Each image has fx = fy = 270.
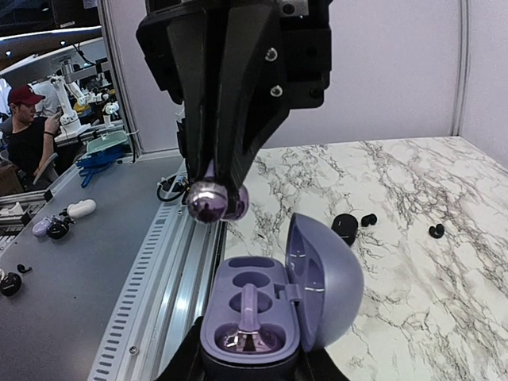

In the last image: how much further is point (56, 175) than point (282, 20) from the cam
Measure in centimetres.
Approx. 118.5 cm.

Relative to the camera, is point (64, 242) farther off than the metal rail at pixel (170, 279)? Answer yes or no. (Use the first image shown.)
Yes.

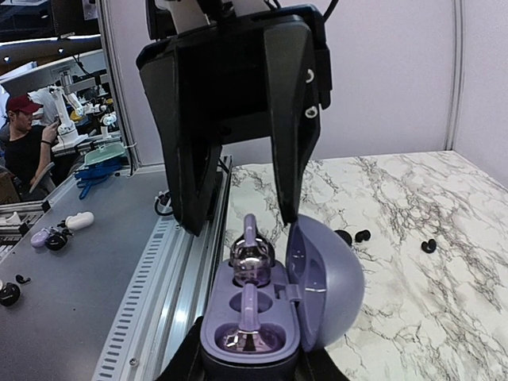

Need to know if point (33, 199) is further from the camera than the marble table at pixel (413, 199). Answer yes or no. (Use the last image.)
Yes.

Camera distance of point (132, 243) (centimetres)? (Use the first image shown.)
Approx. 43.3 cm.

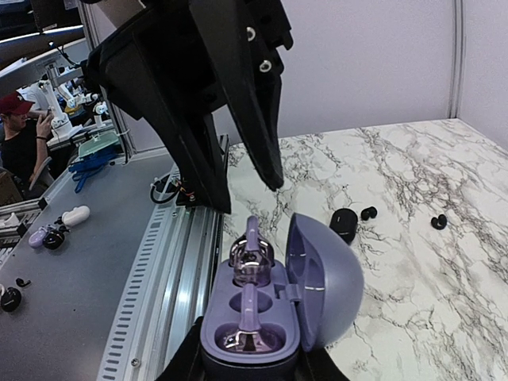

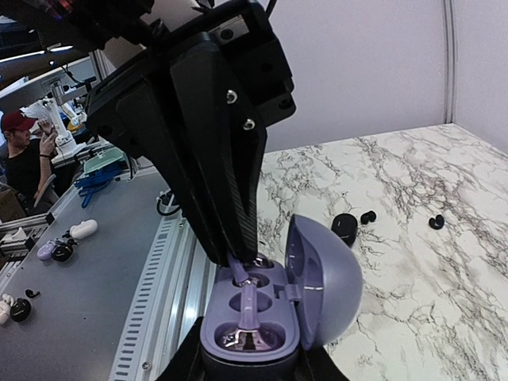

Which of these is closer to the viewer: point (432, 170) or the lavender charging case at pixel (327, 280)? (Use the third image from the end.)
The lavender charging case at pixel (327, 280).

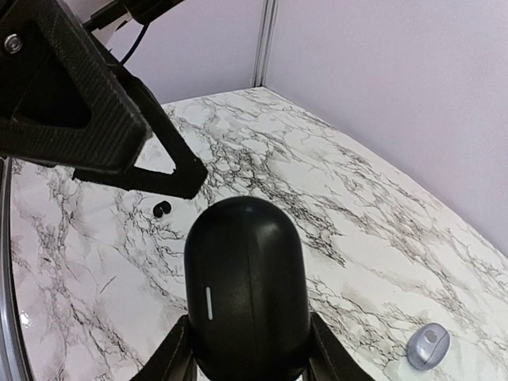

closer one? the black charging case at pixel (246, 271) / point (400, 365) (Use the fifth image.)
The black charging case at pixel (246, 271).

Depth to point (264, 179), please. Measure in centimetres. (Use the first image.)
Approx. 56.8 cm.

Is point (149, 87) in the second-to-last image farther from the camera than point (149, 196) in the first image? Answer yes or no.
No.

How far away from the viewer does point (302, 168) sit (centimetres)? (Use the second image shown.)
Approx. 11.6 cm.

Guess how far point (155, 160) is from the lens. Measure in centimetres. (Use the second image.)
Approx. 79.1 cm.

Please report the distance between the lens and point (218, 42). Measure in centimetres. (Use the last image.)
Approx. 69.1 cm.

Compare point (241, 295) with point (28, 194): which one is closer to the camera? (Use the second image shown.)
Point (241, 295).

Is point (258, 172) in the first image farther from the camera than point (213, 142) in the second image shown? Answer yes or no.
Yes.

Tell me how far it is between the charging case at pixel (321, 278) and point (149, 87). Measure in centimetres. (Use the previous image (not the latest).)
Approx. 9.2 cm.

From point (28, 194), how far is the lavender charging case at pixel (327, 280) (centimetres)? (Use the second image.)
Approx. 175.7 cm.

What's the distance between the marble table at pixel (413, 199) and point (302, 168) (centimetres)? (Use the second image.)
Approx. 50.1 cm.

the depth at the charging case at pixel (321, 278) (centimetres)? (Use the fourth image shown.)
Approx. 7.1 cm.

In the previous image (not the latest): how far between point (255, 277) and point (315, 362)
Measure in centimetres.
Approx. 3.9 cm.

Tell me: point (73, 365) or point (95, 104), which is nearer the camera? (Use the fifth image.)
Point (95, 104).

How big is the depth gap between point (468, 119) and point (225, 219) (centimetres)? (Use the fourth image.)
Approx. 53.3 cm.

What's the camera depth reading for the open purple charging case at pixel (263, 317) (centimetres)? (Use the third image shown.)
Approx. 7.0 cm.

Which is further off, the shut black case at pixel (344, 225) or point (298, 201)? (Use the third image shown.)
Point (298, 201).

